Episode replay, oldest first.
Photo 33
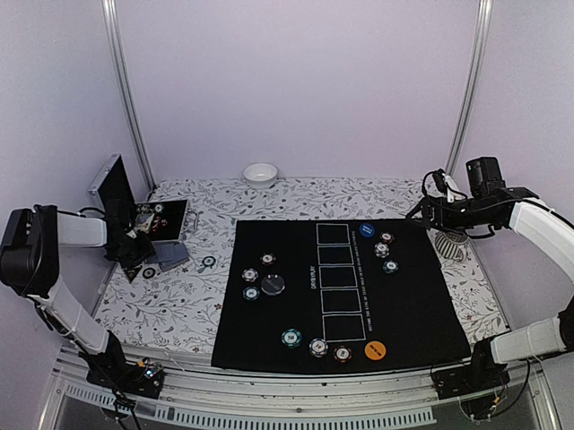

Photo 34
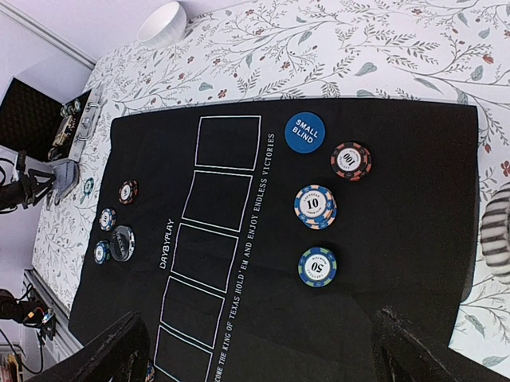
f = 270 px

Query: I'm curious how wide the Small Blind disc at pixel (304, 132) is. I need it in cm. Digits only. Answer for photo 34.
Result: 4.8
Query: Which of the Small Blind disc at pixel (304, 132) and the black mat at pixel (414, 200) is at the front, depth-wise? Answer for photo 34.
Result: black mat
